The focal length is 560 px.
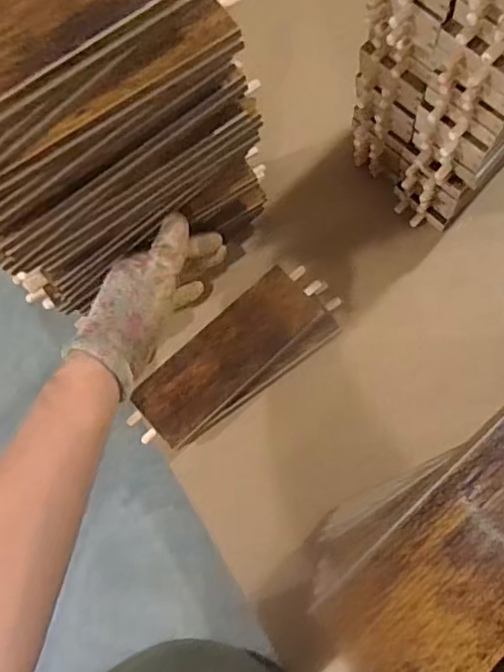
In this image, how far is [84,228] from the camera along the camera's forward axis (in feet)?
1.28

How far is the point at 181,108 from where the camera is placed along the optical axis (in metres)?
0.35

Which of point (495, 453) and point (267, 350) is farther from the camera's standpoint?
point (267, 350)

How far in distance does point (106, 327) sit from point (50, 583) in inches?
6.01

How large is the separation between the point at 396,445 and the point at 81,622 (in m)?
0.39

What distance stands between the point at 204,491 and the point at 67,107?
34.2cm

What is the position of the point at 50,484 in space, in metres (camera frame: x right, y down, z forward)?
(-0.106, 0.081, 0.339)

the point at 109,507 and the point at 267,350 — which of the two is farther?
the point at 109,507

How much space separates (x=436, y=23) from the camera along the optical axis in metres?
0.34

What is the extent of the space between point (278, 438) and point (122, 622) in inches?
10.97

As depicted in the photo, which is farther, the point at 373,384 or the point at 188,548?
the point at 188,548

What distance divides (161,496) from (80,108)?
46.2cm

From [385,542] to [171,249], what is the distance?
0.870 ft

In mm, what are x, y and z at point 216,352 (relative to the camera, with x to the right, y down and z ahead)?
(-27, 14, 515)

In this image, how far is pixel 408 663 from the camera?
0.734 feet

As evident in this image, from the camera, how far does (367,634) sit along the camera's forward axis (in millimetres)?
227

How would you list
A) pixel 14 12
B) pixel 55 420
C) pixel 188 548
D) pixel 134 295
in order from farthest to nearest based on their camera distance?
1. pixel 188 548
2. pixel 134 295
3. pixel 55 420
4. pixel 14 12

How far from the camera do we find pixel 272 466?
523mm

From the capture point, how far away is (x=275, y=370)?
0.52 meters

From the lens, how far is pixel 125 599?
0.64 meters

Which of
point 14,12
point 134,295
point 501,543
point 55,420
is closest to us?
point 501,543

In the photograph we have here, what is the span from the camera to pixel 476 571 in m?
0.23

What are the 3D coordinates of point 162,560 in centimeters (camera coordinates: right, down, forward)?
(-8.8, 24.1, 64.7)
